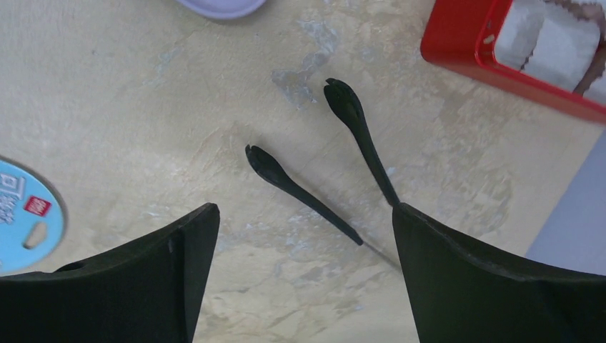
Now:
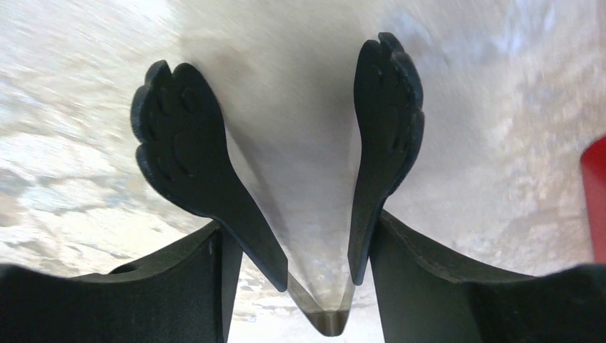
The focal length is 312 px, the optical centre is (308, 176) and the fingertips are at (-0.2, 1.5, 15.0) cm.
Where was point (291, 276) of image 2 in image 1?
[365, 242]
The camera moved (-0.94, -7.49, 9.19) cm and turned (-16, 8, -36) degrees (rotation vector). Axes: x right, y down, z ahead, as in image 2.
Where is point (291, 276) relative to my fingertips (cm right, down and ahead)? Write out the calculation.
Match in image 1: (365, 242)
Lens distortion: small
With the camera's turn undone = (365, 242) rotated by (16, -8, 36) degrees = (301, 166)
Parallax in y = 166 - 276 = -110 px
Pixels from centre = 166 - 176 = -10 px
Depth = (focal length * move down - pixels from centre * move ahead) / parallax = (312 * (-7.49) - (-10) * 9.19) / (-110) = (-2336.88 - (-91.9)) / (-110) = -2244.98 / (-110) = 20.4 cm
Right of the camera = (x - centre x) * depth / focal length = (291 - 308) * 20.4 / 312 = -1.1 cm
Down from the camera = (y - centre y) * depth / focal length = (276 - 176) * 20.4 / 312 = 6.5 cm
Offset = (right, down, depth) - fingertips = (-1.1, 6.5, 20.4) - (-0.2, 1.5, 15.0) = (-0.9, 5.0, 5.4) cm
If I closed now, would that point be between the fingertips? no
